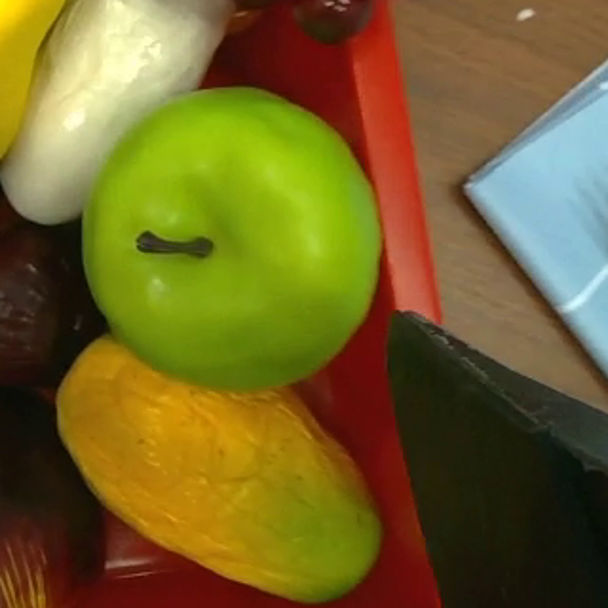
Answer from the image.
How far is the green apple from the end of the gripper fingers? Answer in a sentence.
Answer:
The green apple lies roughly 3.2 centimetres from the fingertips.
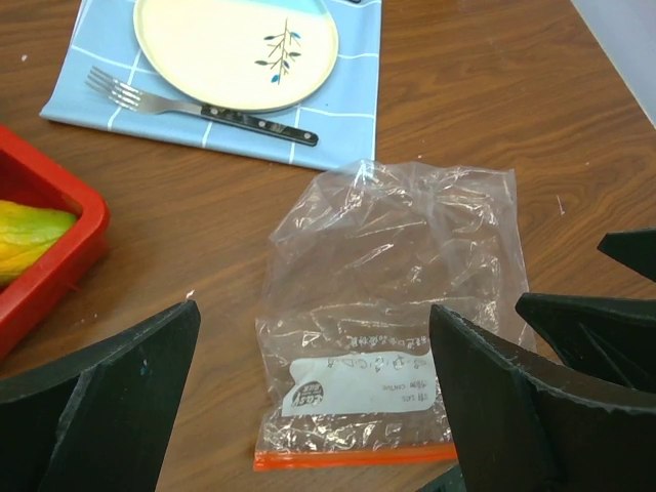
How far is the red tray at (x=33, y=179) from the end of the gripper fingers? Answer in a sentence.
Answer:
The red tray lies roughly 25.8 centimetres from the fingertips.
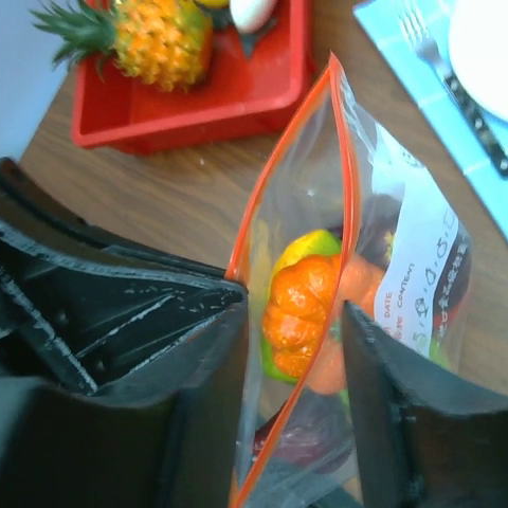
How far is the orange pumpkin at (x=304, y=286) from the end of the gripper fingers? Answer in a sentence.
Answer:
The orange pumpkin at (x=304, y=286) lies roughly 6.7 centimetres from the fingertips.
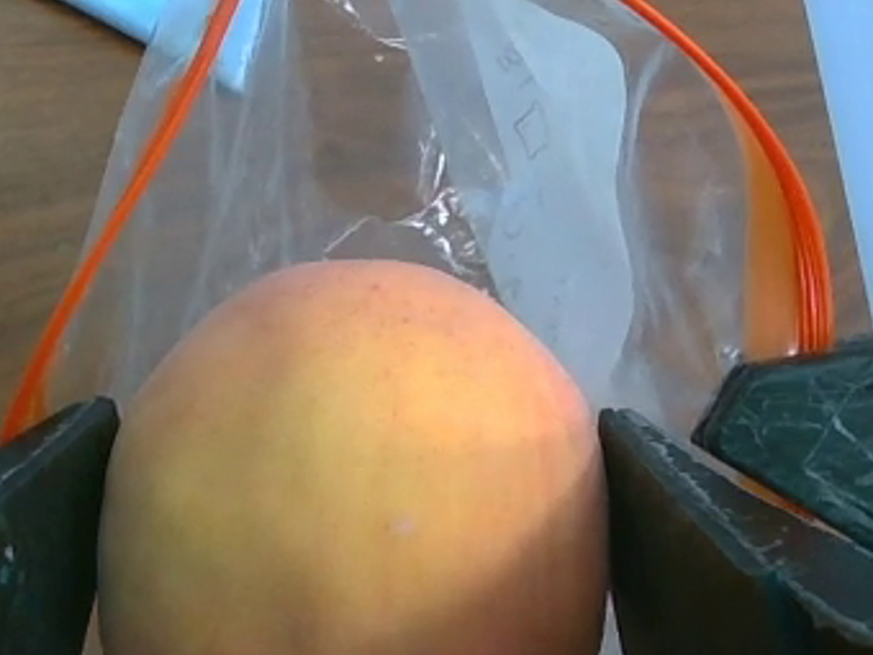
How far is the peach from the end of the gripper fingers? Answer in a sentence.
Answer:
The peach lies roughly 4.0 centimetres from the fingertips.
